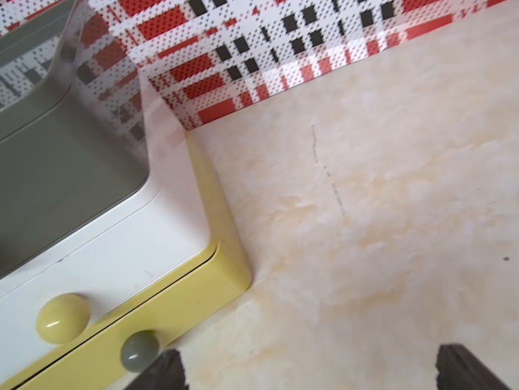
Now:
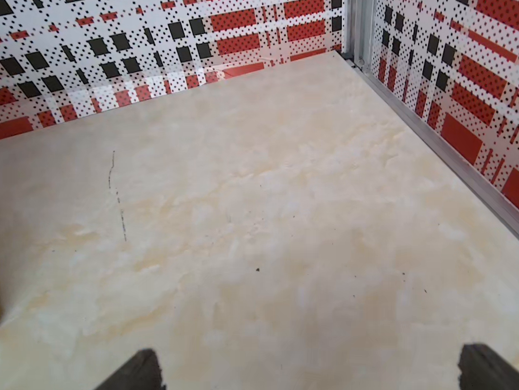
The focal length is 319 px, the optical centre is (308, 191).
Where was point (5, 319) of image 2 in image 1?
[256, 279]
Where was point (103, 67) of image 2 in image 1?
[292, 43]
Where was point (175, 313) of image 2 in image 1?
[415, 296]
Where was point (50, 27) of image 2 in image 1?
[254, 10]
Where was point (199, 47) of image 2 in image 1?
[383, 7]
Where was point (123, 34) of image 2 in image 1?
[312, 6]
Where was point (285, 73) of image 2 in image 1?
[486, 22]
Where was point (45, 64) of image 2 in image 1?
[247, 47]
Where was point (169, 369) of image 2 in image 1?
[421, 356]
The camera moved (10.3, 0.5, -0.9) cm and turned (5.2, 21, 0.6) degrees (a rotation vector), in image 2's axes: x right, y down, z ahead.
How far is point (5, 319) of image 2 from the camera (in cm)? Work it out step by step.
In image 1: (256, 279)
Lens distortion: small, but non-square pixels can throw off triangulation
Depth by eye ≈ 27.1 cm
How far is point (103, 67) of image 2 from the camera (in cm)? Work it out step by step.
In image 1: (292, 43)
Lens distortion: small, but non-square pixels can throw off triangulation
Depth by eye ≈ 47.2 cm
